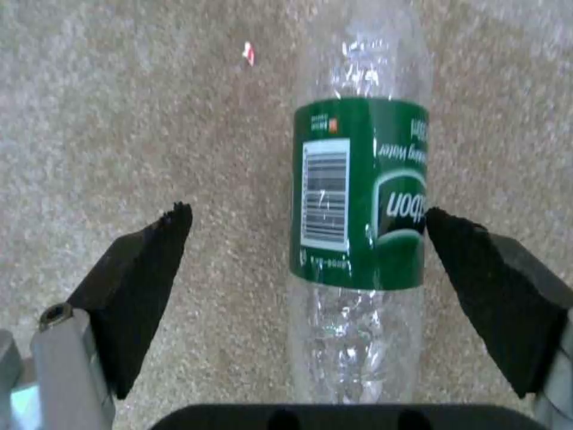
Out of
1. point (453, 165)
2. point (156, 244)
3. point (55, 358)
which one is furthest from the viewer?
point (453, 165)

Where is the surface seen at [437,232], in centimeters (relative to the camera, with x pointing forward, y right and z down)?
(11.8, 6.2, 0.5)

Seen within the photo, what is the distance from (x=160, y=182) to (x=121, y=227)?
0.108 feet

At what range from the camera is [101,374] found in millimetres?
69

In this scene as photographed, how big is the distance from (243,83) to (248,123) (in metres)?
0.02

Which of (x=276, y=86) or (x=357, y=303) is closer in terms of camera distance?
(x=357, y=303)

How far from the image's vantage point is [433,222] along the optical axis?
121 millimetres

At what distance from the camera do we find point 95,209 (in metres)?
0.18

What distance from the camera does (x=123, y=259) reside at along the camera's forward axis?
0.279 ft

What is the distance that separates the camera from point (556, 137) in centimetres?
16.1

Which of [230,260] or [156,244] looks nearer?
[156,244]

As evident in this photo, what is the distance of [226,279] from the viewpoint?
0.17 meters

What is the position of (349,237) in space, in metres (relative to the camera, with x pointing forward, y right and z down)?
(0.111, 0.024, 0.006)

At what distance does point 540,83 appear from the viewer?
0.536 feet

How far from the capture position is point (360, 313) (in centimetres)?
11.4

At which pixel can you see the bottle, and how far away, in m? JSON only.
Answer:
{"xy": [357, 208], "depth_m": 0.110}

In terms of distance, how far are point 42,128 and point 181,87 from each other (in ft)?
0.31

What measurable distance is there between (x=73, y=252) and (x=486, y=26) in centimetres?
27.0
